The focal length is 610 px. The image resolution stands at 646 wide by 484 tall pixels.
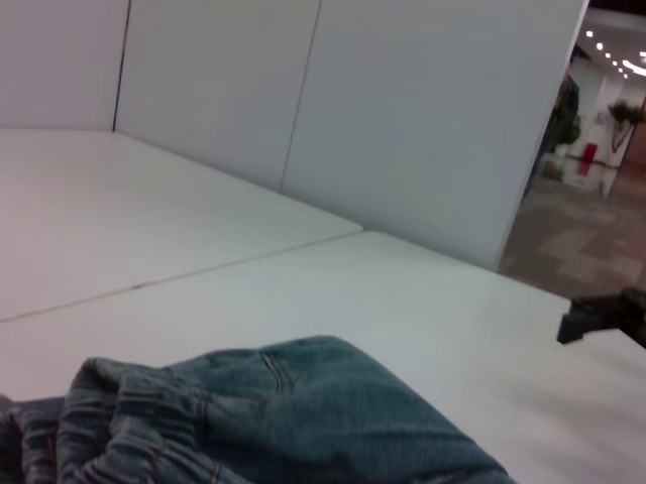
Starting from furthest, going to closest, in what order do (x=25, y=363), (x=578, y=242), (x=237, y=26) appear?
(x=578, y=242) → (x=237, y=26) → (x=25, y=363)

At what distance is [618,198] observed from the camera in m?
5.661

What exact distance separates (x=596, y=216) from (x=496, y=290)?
4834mm

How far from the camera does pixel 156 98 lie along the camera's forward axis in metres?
1.191

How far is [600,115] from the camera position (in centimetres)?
518.0

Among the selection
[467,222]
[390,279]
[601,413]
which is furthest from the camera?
[467,222]

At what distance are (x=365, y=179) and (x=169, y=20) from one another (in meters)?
0.494

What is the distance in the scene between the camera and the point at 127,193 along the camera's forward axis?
0.856m

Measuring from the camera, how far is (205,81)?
3.701ft

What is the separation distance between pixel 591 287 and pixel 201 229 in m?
3.080

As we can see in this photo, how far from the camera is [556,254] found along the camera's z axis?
391.3 cm

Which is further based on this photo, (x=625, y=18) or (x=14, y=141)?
(x=625, y=18)

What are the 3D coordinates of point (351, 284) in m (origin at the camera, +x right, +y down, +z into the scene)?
(0.040, 0.044, 0.691)

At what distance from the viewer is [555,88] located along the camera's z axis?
0.814 m

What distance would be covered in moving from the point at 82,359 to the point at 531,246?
12.679 feet

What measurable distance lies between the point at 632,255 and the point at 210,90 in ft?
13.139

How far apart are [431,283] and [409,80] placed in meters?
0.337

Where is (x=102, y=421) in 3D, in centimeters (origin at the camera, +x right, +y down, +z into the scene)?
(-9.9, 8.2, 28.6)

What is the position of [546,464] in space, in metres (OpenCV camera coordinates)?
(0.158, 0.150, 0.426)

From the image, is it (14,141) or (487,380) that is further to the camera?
(14,141)

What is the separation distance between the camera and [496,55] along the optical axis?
846 millimetres

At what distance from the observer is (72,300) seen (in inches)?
20.01
